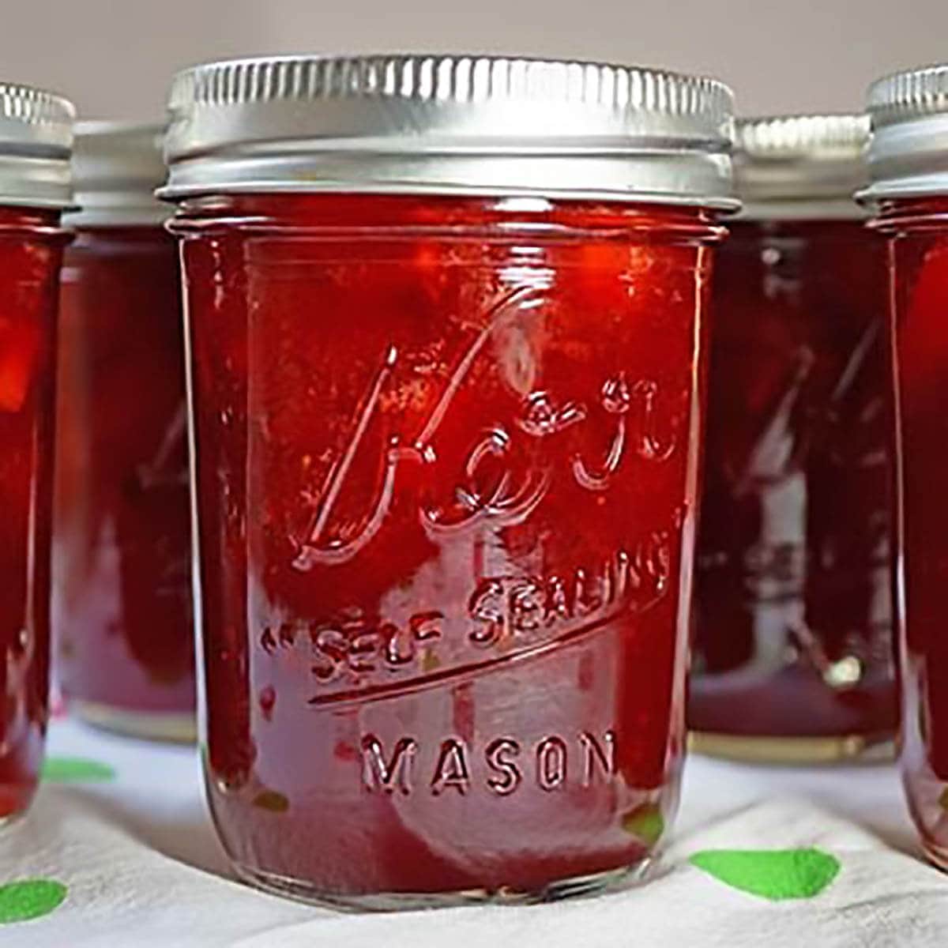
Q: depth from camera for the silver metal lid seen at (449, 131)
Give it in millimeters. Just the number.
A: 377
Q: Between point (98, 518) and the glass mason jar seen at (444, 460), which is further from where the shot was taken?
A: point (98, 518)
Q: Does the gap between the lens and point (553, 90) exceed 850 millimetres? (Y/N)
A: N
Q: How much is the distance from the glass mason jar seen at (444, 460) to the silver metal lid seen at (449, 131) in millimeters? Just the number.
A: 40
